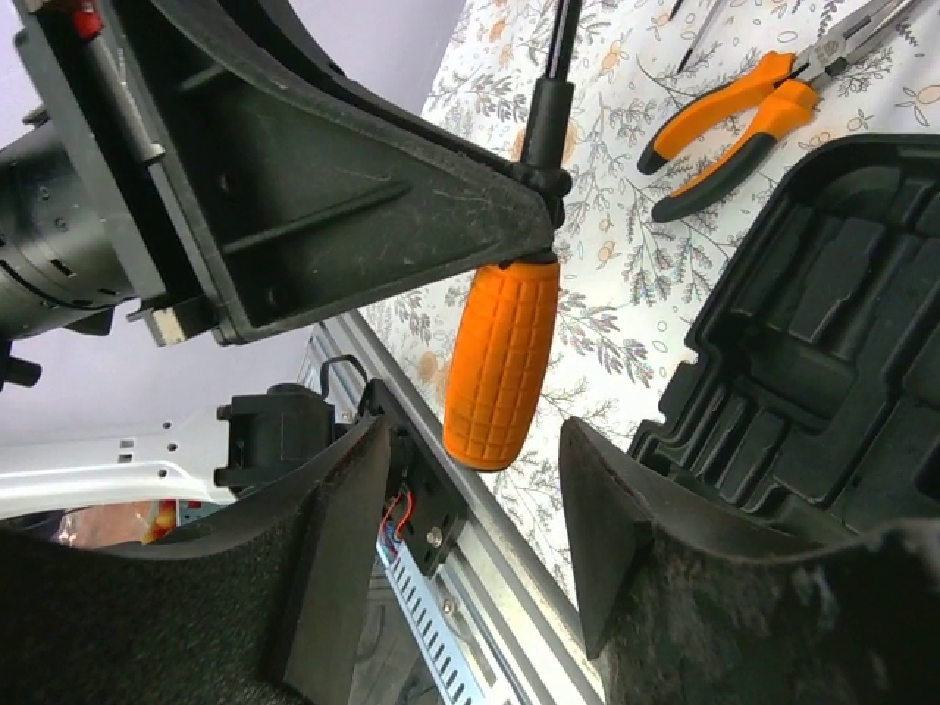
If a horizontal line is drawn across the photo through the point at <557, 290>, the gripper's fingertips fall below it.
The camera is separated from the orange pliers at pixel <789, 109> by 265 millimeters.
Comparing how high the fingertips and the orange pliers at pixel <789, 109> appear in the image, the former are lower.
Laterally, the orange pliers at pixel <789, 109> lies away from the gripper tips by 146 millimeters right.
